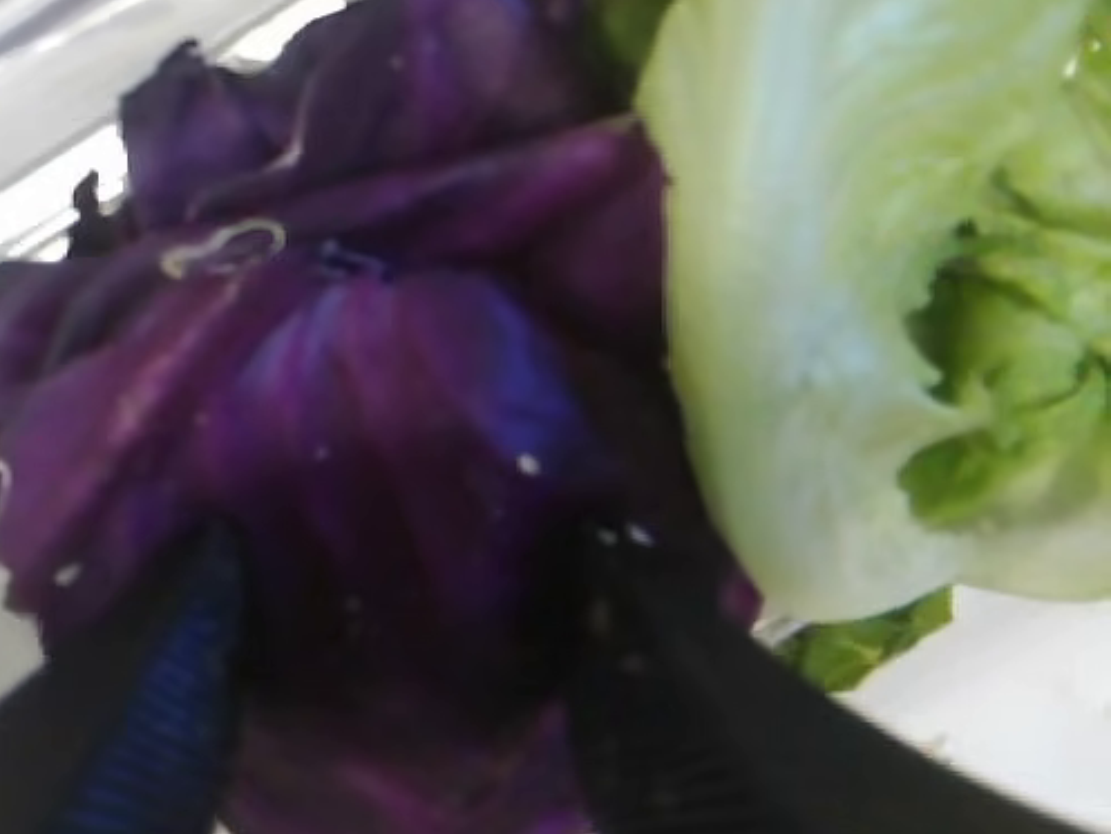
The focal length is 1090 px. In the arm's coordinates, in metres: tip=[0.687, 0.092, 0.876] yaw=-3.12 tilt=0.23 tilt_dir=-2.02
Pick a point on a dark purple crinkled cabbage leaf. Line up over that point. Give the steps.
Dark purple crinkled cabbage leaf: pixel (354, 450)
Where the gripper would land: (407, 606)
Gap right in the picture: about -0.008 m
Gap up in the picture: about 0.021 m
Picture right, in the arm's axes = (cos(yaw), sin(yaw)) = (cos(-3.12), sin(-3.12)) = (-1.000, -0.022)
Picture up, in the arm's axes = (-sin(yaw), cos(yaw)) = (0.022, -1.000)
Move = gap right * picture right + gap up * picture up = -0.008 * (-1.000, -0.022) + 0.021 * (0.022, -1.000) = (0.008, -0.021) m
Goal = tip + move = (0.687, 0.092) + (0.008, -0.021) = (0.695, 0.071) m
Distance to move = sqrt(0.008^2 + (-0.021)^2) = 0.022 m
Lined up before the move (within 0.02 m)? 0.022 >= 0.02, so no
